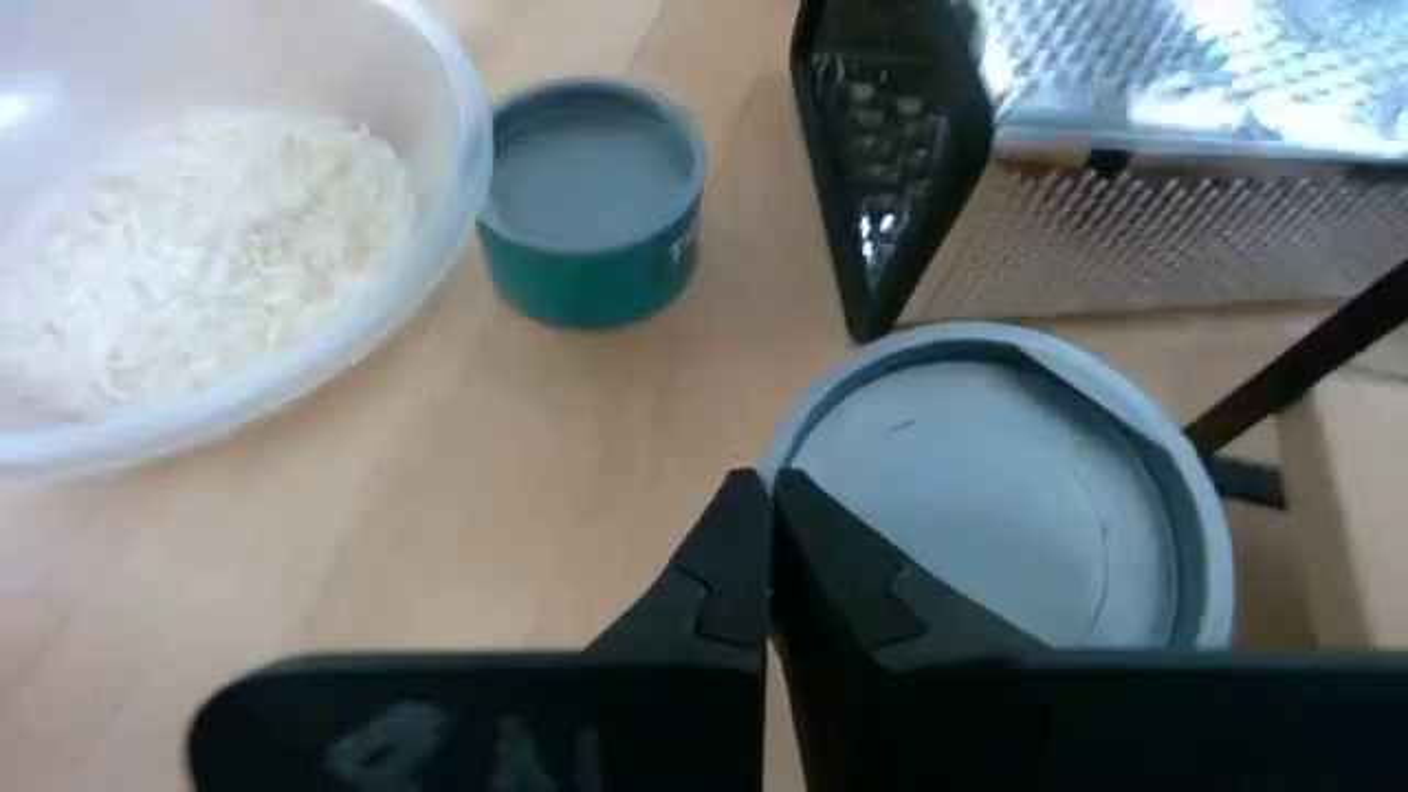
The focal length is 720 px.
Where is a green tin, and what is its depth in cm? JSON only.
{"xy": [590, 199], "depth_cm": 18.3}
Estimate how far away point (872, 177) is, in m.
0.186
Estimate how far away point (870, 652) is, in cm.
6.1
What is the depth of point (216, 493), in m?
0.168
